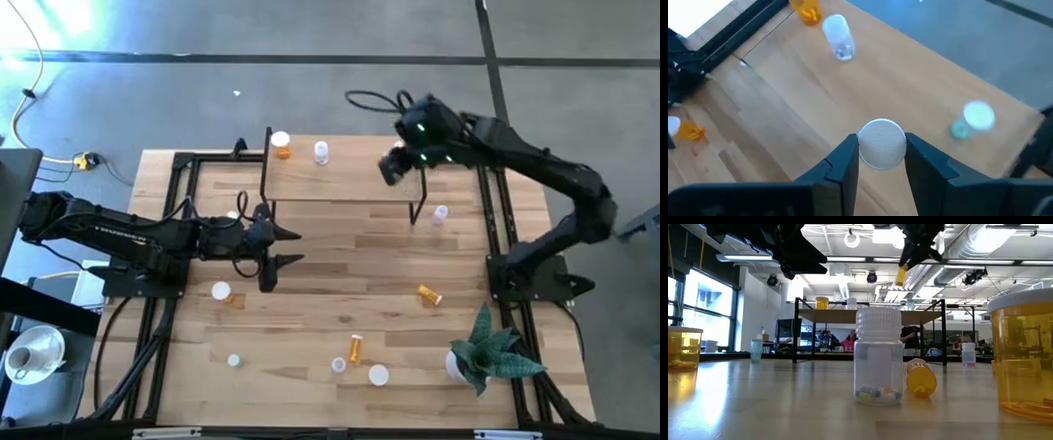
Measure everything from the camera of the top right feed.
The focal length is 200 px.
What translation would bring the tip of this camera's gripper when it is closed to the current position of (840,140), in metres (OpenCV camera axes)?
(-0.042, 0.022, 0.143)

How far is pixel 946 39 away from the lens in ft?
4.355

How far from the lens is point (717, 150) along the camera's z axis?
438mm

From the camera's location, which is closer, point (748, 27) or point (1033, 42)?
point (748, 27)

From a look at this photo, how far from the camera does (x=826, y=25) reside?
0.247 metres

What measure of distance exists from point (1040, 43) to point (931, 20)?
0.696 meters

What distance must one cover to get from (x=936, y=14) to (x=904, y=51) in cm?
136.1

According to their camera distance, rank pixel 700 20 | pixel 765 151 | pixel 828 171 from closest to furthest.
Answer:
pixel 828 171
pixel 765 151
pixel 700 20

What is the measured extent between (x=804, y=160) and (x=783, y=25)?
0.858 feet

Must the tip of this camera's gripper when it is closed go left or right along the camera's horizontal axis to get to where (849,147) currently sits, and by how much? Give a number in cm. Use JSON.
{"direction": "left", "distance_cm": 1.7}

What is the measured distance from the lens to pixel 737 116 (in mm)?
461

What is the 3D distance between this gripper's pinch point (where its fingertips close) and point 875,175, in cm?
28.1

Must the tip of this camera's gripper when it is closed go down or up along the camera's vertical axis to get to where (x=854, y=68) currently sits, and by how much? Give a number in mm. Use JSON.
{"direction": "up", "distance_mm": 78}

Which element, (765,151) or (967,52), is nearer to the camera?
(765,151)

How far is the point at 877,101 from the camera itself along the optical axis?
0.849ft

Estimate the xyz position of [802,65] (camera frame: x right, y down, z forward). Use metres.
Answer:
(-0.097, -0.068, 0.300)

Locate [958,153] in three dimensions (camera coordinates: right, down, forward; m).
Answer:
(0.106, 0.051, 0.222)

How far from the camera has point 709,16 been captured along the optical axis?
59.1 cm

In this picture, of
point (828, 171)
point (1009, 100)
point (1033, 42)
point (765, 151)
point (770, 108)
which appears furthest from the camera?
point (1033, 42)

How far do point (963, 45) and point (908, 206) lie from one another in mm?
1262

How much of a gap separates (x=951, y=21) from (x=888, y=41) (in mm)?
1329

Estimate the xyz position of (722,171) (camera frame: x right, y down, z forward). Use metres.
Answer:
(-0.312, 0.136, 0.419)

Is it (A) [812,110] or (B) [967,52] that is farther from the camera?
(B) [967,52]

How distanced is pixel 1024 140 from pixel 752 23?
0.653 metres

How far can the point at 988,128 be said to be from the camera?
173mm

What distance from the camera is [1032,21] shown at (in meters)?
1.283

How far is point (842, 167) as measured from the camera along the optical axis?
0.223 ft
